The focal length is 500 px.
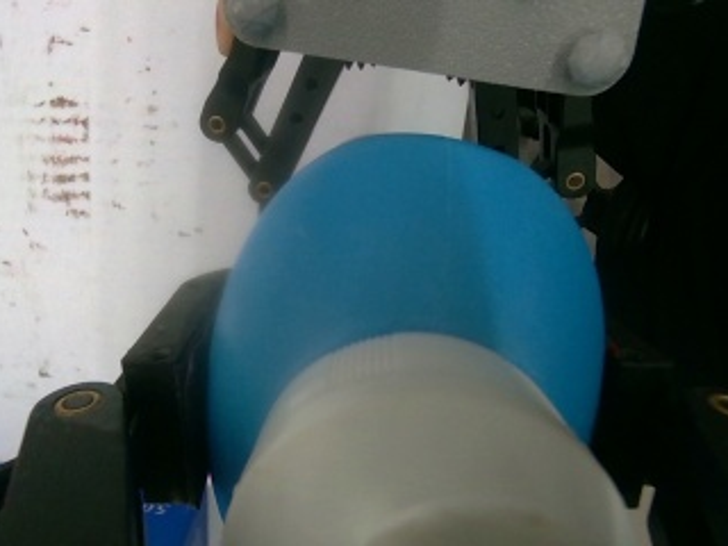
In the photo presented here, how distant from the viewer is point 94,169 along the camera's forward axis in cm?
29.3

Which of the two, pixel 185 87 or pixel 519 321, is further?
pixel 185 87

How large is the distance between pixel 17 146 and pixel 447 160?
313mm

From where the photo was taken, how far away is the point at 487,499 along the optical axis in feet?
0.151

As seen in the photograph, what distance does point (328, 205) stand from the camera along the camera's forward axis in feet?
0.257

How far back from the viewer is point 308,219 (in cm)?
7.9

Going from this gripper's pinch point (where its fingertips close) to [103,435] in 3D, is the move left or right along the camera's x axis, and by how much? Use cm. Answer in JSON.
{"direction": "left", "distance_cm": 3.4}

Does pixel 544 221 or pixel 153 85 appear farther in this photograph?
pixel 153 85

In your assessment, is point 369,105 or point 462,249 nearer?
point 462,249

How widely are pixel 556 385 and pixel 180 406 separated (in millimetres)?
57

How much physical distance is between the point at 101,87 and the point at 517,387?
1.016 feet

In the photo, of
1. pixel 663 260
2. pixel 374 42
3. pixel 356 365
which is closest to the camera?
pixel 356 365

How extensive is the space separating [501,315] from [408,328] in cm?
1.4

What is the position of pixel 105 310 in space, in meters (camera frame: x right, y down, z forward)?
(-0.173, 0.025, 0.316)

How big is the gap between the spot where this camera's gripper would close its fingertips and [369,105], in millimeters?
233

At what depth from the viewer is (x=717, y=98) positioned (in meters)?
0.368

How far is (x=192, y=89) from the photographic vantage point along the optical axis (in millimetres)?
288

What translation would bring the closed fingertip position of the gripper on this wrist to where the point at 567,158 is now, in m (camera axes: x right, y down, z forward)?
(0.072, -0.049, 0.069)

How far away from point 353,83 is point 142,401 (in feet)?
0.914

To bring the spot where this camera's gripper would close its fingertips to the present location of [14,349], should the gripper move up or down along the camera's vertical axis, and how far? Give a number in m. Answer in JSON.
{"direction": "down", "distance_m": 0.044}

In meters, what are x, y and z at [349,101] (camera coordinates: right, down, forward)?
(-0.010, -0.109, 0.315)

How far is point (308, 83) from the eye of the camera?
0.180m

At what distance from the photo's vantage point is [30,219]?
297mm

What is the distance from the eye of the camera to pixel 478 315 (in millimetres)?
72

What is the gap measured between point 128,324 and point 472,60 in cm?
28.7

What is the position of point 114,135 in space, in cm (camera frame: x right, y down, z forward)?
(-15.3, -8.4, 29.0)

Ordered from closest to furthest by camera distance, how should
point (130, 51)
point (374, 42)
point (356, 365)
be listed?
point (356, 365) < point (374, 42) < point (130, 51)
